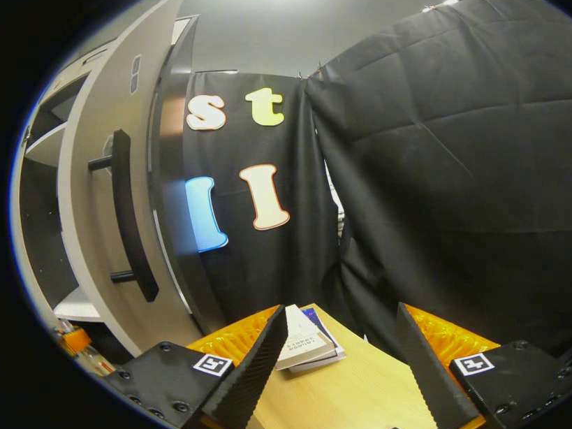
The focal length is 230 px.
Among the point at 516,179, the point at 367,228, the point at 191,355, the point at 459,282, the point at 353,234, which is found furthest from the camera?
the point at 353,234

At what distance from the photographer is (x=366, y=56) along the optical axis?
26.17 inches

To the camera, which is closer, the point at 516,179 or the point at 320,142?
the point at 516,179

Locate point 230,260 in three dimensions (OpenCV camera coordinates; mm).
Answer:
(-234, 206, 872)

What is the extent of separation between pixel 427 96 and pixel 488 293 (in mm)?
713

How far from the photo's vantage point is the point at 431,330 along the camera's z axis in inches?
3.28

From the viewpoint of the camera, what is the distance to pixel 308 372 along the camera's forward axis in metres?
0.51

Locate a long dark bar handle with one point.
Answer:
(128, 216)

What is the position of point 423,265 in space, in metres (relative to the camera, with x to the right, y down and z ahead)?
(0.470, 0.207, 0.646)

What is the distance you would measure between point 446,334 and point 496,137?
0.56 m

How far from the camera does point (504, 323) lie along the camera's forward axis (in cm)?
33.9

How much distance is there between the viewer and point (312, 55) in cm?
112.6

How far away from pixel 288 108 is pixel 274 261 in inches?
35.11

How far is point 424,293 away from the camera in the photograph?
2.106ft

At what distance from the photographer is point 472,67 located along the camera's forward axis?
304 millimetres

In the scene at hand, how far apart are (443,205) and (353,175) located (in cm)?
44.7

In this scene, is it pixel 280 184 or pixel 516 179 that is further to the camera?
pixel 280 184

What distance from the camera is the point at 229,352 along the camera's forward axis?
0.284ft
